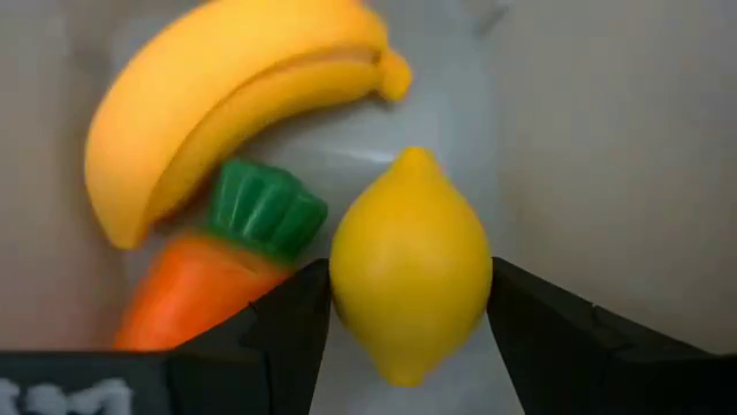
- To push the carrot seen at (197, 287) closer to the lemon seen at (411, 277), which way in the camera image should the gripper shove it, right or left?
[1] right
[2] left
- 1
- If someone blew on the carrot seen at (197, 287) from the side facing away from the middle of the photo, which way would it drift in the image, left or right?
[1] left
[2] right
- 2
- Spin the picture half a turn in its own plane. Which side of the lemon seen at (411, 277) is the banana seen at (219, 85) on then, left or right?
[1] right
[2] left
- 1
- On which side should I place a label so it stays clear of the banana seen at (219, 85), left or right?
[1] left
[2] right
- 2
